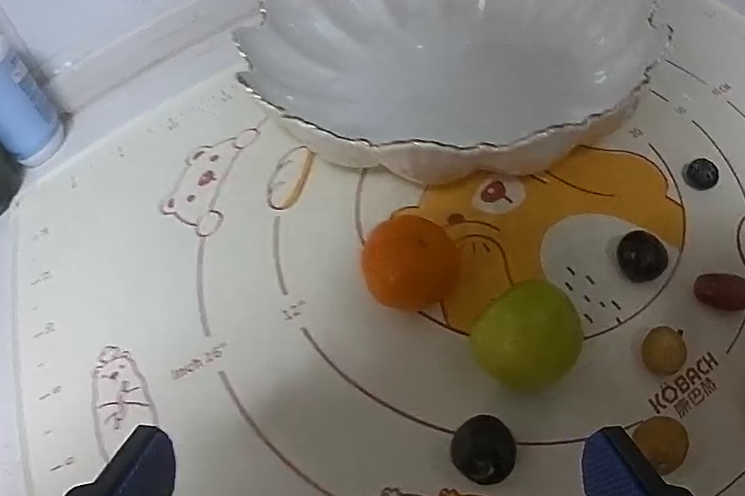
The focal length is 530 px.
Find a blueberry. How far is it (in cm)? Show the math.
Position in the image: (481, 446)
Opposite edges: (461, 473), (507, 428)
Size in pixels = sqrt((507 - 461)**2 + (473 - 428)**2) = 64 px
Actual size ~ 2.6 cm
Depth = focal length * actual size / size in pixels = 530 * 2.6 / 64 = 21.5 cm
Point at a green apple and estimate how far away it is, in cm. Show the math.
Position in the image: (529, 335)
Opposite edges: (491, 375), (568, 298)
Size in pixels = sqrt((568 - 491)**2 + (375 - 298)**2) = 109 px
Actual size ~ 4.5 cm
Depth = focal length * actual size / size in pixels = 530 * 4.5 / 109 = 21.9 cm
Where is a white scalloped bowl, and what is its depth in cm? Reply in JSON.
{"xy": [443, 61], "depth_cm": 36.1}
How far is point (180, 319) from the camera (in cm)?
28.6
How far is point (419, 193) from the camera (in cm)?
30.6
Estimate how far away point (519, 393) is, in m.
0.232
